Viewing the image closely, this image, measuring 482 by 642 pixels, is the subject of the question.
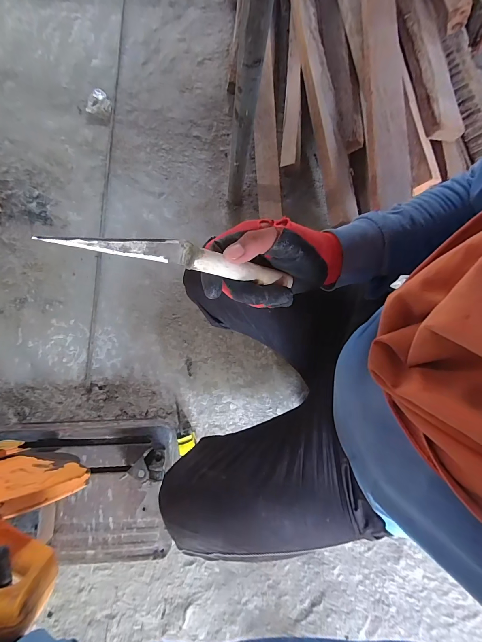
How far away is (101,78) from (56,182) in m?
0.433

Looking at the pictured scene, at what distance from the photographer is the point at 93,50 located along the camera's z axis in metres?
0.935

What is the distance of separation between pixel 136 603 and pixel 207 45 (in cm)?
166.7

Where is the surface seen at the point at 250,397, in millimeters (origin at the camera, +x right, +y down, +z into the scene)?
(16, 194, 790)

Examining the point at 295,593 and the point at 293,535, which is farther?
the point at 295,593

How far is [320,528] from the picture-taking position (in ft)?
1.440

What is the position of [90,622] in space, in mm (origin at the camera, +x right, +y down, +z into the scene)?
(-339, 655, 648)

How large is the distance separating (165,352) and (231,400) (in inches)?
8.56

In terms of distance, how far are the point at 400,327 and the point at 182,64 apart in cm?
120.0

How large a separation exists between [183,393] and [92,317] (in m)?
0.333

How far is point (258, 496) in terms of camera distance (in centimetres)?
44.4

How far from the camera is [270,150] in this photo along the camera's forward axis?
825 mm

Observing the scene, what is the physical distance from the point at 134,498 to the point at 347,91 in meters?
1.247

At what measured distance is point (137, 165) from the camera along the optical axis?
34.41 inches

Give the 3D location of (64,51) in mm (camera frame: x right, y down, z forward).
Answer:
(-640, -976, 911)

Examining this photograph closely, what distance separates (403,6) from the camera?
0.851m

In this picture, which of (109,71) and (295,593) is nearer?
(295,593)

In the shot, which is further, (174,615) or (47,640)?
(174,615)

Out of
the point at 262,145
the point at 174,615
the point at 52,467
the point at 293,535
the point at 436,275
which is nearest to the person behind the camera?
the point at 436,275

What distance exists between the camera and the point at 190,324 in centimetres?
80.7

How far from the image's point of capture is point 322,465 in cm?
46.7

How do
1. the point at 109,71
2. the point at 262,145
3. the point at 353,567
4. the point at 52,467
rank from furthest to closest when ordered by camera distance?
the point at 109,71, the point at 262,145, the point at 353,567, the point at 52,467

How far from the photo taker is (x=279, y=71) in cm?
106.3
